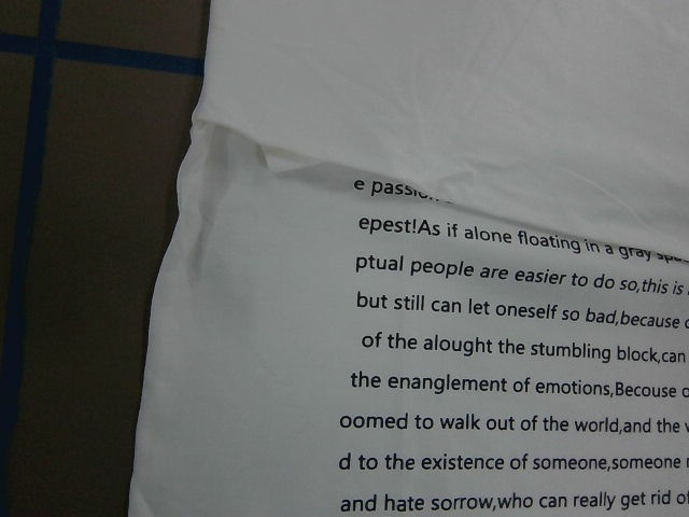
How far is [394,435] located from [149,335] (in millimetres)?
142

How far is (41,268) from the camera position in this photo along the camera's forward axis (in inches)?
10.11

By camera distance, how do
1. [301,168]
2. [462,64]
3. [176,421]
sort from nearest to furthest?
[176,421]
[301,168]
[462,64]

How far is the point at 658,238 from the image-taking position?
1.062 ft

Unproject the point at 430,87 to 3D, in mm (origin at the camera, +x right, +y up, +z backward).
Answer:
(51, 104, -299)

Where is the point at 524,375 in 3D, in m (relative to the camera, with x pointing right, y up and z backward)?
(0.106, -0.067, -0.296)

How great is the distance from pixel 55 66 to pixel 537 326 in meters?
0.306

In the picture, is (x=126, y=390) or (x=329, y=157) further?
(x=329, y=157)

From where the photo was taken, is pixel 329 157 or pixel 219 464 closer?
pixel 219 464

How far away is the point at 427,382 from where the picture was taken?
283 millimetres

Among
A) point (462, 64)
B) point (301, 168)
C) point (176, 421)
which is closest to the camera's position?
point (176, 421)

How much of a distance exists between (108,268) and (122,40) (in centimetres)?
12.4

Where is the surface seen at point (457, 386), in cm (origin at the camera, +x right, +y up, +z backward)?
(6.4, -7.1, -28.7)

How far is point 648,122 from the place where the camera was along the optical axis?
329mm

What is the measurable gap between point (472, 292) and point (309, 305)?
3.78 inches

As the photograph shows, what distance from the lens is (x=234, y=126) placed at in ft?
0.904

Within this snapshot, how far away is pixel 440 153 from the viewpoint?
11.68 inches

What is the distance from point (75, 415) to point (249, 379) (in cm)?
8.7

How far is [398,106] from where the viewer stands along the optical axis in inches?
11.60

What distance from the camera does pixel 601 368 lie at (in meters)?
0.307

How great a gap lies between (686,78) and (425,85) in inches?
7.48

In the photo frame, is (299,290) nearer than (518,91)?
Yes

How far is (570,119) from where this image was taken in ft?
1.039
